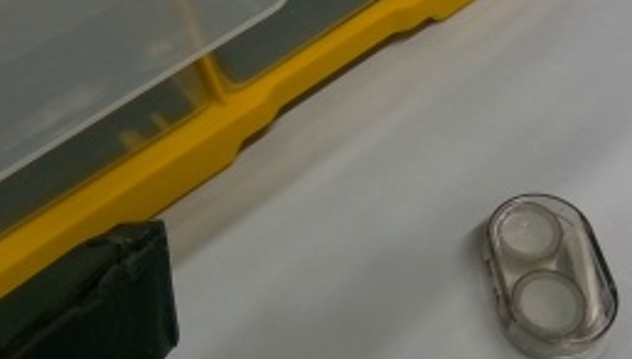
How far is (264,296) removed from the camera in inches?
8.53

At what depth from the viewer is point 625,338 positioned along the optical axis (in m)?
0.179

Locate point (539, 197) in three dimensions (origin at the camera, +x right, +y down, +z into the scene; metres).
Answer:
(0.088, 0.007, 0.201)

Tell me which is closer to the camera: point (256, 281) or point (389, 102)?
point (256, 281)

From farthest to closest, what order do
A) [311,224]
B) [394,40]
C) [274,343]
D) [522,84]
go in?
[394,40], [522,84], [311,224], [274,343]

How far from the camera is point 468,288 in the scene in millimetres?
202

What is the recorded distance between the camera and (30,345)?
62 mm

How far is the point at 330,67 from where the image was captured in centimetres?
27.4

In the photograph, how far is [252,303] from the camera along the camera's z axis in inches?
8.49

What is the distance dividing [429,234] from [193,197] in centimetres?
10.9

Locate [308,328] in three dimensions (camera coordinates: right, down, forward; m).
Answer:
(-0.003, 0.058, 0.205)

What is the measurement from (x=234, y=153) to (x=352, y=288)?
0.293 feet

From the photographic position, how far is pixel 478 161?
0.239 metres

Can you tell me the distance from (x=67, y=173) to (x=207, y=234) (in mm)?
59

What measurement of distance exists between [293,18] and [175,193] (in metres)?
0.096

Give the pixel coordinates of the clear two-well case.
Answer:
(547, 276)

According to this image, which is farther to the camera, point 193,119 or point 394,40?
point 394,40

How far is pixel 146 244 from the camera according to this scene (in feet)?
0.274
